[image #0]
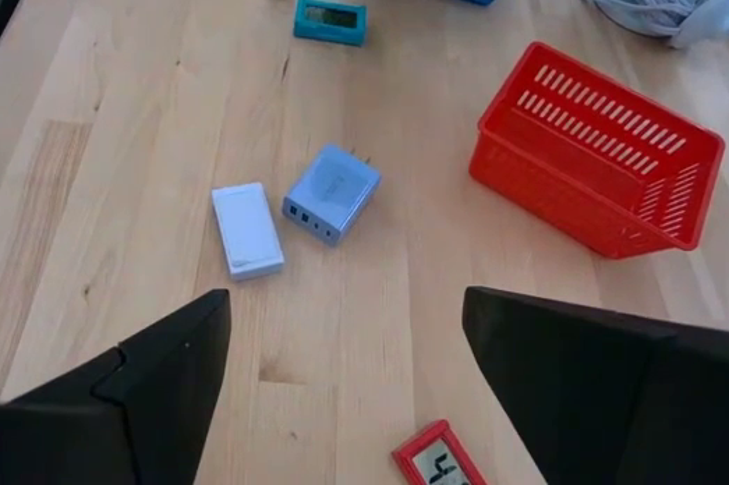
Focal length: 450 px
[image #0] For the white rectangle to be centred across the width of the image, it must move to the right.
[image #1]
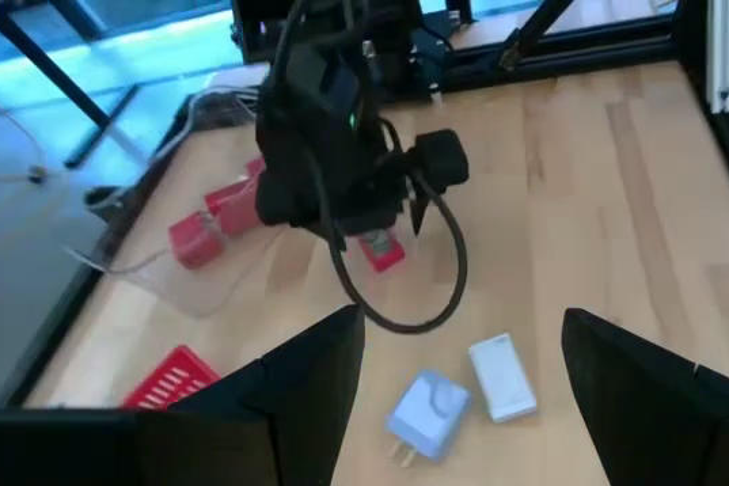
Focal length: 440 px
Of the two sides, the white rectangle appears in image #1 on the right.
